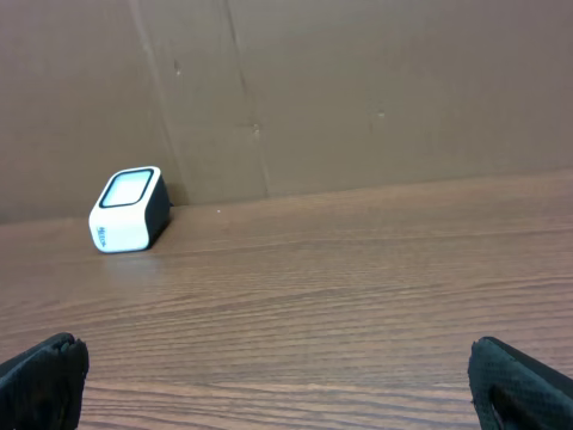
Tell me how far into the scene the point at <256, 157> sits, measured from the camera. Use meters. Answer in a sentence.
The camera sees the point at <256, 157> at a depth of 0.636 meters.
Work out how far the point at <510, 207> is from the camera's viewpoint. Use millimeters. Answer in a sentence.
In camera coordinates, the point at <510, 207> has a depth of 495 millimeters.
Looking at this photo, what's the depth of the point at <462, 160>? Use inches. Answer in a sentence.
Measured from the camera, the point at <462, 160> is 23.0 inches away.
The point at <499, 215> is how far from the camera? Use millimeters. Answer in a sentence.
The distance between the lens and the point at <499, 215> is 482 millimeters.
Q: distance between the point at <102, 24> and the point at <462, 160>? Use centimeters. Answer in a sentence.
As the crow flies, the point at <102, 24> to the point at <462, 160> is 58.3 centimeters.
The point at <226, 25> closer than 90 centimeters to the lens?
yep
